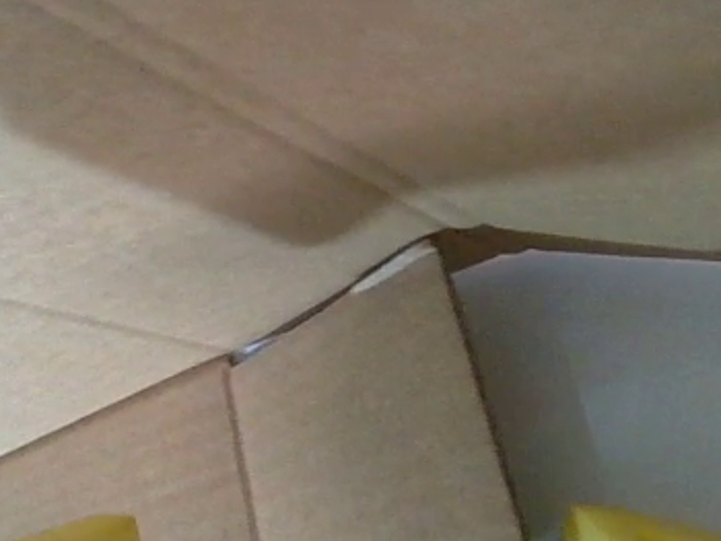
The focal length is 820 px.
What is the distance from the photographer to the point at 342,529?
118 millimetres

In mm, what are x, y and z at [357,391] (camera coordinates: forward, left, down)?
(119, 1, 18)

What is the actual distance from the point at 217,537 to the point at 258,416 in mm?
21

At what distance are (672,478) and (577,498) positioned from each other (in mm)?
12

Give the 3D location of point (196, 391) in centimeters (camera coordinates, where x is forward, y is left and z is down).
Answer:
(13.8, 2.8, 2.1)

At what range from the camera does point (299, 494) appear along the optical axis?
12.3cm

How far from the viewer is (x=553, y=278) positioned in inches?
4.38

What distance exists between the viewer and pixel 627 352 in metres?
0.10

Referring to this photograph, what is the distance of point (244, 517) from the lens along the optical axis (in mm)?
128

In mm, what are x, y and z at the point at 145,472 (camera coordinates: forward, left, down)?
(141, 38, 35)

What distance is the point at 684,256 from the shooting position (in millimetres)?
104

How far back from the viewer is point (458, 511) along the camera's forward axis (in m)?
0.11

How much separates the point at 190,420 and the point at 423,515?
4.6cm

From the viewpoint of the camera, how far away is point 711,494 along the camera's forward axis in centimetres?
9.5

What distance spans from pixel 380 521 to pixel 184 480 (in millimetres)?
39

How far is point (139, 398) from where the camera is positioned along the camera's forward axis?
0.14 metres

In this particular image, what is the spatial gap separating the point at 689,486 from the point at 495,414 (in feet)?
0.09
